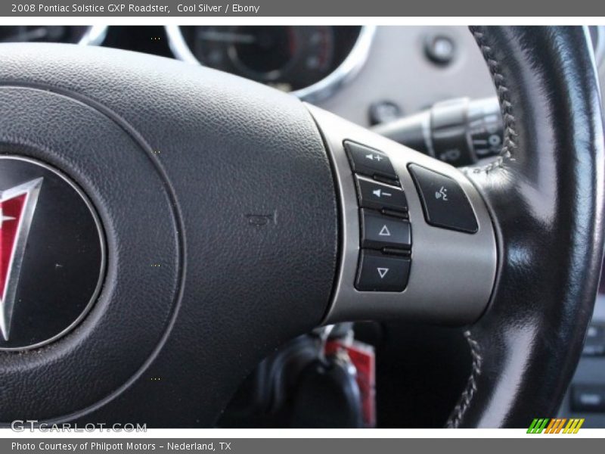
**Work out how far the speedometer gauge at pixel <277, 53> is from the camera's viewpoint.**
about 64.3 cm

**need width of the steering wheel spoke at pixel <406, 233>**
about 6.7 cm

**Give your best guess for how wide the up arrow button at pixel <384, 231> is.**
about 1.9 cm

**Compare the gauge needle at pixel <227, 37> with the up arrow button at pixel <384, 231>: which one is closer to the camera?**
the up arrow button

